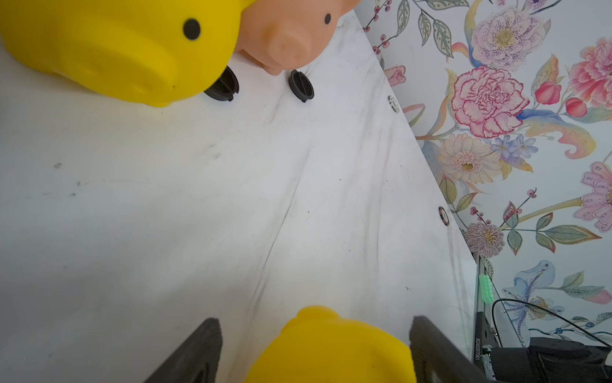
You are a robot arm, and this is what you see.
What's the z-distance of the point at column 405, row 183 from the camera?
41.7 cm.
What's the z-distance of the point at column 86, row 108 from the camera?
13.2 cm.
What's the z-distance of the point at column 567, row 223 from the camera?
50.6 cm.
